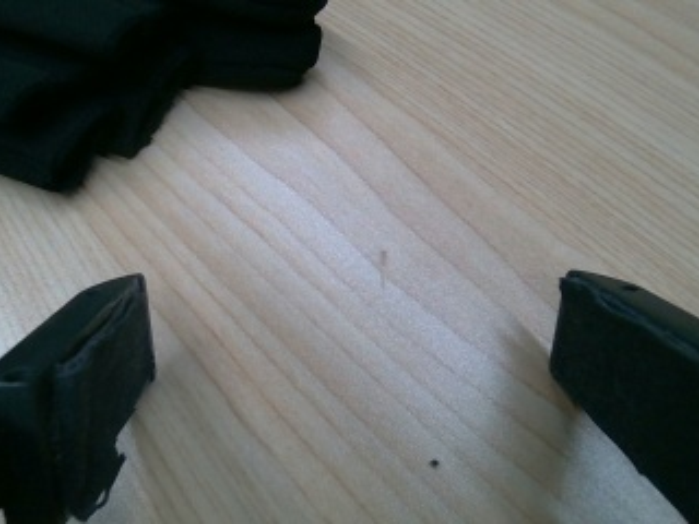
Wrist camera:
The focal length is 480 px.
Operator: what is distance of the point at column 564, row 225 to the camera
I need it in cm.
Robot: Roughly 12.4 centimeters
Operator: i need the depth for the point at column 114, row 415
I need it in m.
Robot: Roughly 0.067 meters
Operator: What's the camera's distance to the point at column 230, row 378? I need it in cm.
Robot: Roughly 9.9 centimeters
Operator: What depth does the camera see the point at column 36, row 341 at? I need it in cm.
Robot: Roughly 5.8 centimeters
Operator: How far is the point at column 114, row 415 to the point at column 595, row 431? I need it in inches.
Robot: Roughly 3.6 inches
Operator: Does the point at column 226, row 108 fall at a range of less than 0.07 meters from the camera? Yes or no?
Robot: No
